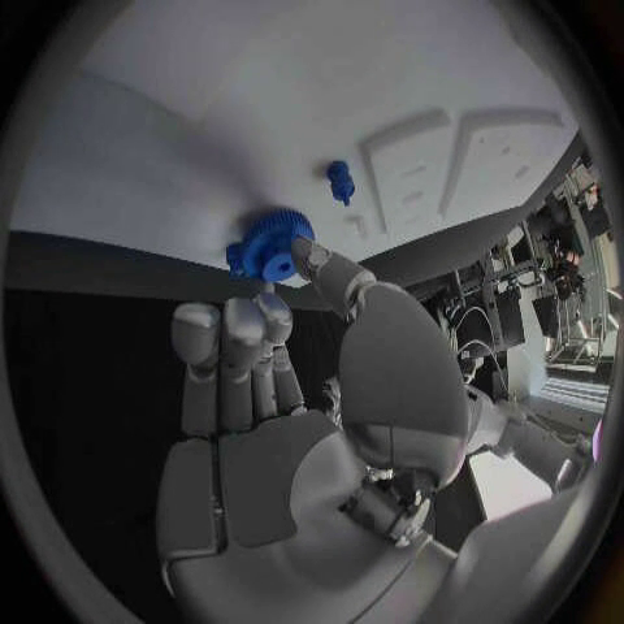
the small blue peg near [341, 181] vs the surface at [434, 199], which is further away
the surface at [434, 199]
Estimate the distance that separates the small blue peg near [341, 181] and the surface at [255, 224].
about 7 cm
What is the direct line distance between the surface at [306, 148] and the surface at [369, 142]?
about 3 cm
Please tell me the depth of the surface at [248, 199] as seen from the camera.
about 10 cm
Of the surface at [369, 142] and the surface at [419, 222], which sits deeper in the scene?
the surface at [419, 222]
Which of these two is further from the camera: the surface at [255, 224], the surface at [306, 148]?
the surface at [255, 224]
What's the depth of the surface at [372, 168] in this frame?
about 9 cm
